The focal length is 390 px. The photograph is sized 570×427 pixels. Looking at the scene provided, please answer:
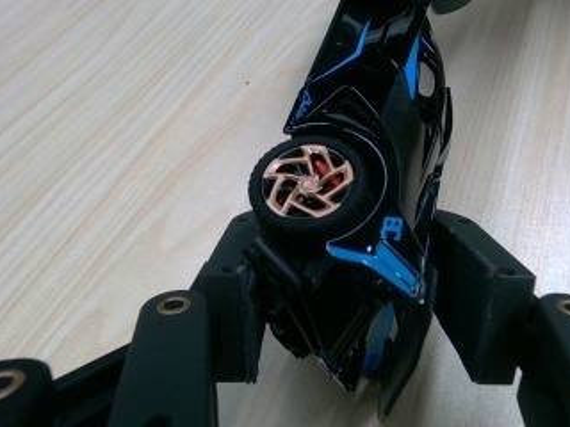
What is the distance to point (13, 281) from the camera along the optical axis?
0.151 metres

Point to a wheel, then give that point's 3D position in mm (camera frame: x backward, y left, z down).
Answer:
(309, 182), at (-75, -5, -6)

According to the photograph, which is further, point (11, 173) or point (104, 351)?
point (11, 173)

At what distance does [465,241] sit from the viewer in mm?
74

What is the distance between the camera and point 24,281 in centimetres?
15.0

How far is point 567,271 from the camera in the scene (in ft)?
0.376

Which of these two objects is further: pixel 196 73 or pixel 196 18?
pixel 196 18

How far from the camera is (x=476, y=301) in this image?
68mm

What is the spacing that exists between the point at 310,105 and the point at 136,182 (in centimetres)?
10.7

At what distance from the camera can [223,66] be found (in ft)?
0.659

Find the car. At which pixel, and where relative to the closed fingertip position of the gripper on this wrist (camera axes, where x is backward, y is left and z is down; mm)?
[366, 178], offset (39, 4, -13)

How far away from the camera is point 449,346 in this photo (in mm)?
109

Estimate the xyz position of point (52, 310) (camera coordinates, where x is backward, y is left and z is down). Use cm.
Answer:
(-14.1, 8.1, 3.4)

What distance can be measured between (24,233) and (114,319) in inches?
2.44

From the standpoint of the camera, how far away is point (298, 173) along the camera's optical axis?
0.078 metres

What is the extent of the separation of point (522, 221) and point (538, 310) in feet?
0.254

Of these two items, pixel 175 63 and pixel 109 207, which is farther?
pixel 175 63

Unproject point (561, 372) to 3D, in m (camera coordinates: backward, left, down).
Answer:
(-0.051, -0.039, 0.022)

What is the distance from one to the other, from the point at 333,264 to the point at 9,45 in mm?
276
